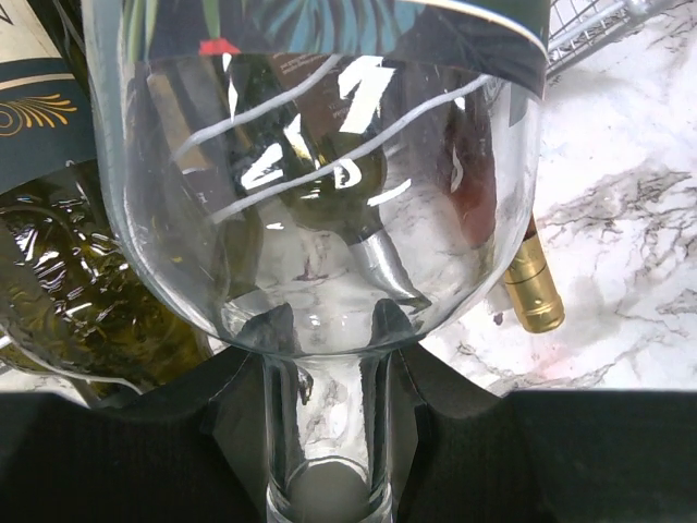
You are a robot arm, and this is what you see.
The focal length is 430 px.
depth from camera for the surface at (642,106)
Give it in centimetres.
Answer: 30
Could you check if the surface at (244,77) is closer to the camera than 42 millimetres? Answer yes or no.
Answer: No.
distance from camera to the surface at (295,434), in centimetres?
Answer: 11
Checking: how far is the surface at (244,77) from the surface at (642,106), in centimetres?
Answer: 33
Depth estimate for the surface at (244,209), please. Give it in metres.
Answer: 0.07
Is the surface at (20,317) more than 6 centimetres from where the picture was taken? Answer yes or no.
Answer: Yes.
